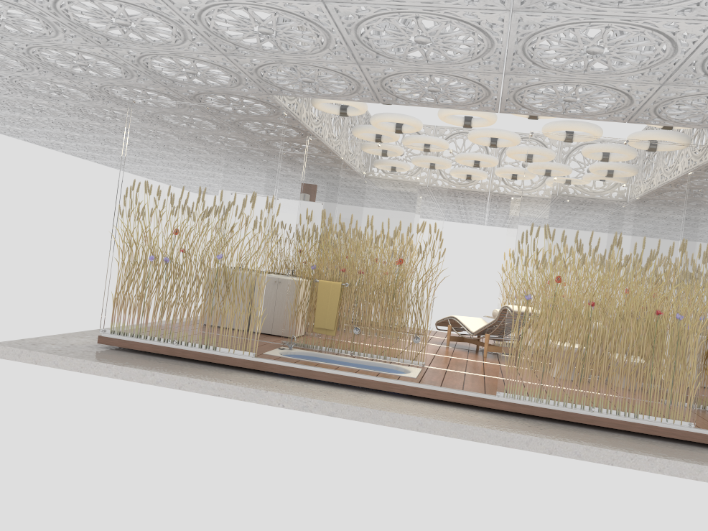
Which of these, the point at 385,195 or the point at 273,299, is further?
the point at 273,299

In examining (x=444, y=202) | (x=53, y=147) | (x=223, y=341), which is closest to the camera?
(x=223, y=341)

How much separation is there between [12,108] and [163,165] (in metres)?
4.36

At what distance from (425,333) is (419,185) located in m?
1.78

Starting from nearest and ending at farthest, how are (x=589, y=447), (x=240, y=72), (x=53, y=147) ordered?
(x=589, y=447) → (x=240, y=72) → (x=53, y=147)

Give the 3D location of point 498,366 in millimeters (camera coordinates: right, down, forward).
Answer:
(1932, 1343, 8492)

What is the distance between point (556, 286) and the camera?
6.10 m

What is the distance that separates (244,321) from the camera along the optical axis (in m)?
6.70

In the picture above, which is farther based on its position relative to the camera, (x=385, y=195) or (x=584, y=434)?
(x=385, y=195)

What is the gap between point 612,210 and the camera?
19.7 feet

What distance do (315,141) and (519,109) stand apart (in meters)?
2.70

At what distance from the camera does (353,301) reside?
7750 millimetres

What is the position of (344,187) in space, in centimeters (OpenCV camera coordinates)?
(-12, -96, 780)

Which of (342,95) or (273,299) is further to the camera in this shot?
(273,299)

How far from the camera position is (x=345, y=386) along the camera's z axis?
261 inches

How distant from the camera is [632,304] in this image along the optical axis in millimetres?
5963

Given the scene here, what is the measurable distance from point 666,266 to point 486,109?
7.44 ft

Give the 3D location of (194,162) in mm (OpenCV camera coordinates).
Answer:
(-1716, -1102, 6848)

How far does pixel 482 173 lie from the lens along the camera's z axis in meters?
11.7

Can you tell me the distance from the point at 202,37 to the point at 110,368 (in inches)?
128

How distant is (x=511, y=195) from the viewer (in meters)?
12.4

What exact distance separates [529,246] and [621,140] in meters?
1.31

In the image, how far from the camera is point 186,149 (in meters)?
6.87
